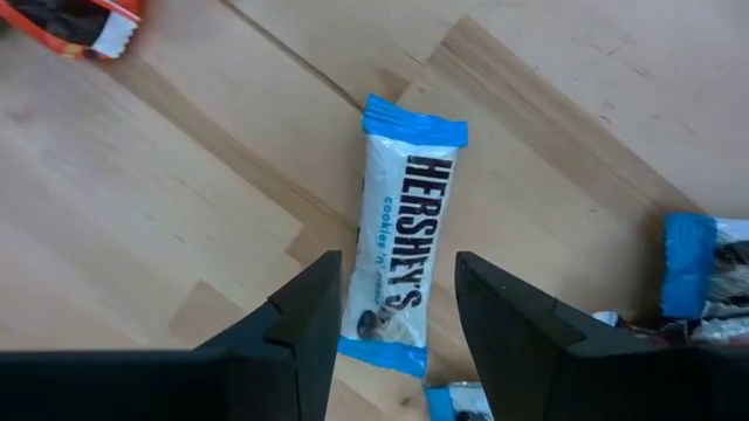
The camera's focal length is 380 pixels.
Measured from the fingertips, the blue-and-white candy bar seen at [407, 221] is 17 mm away.
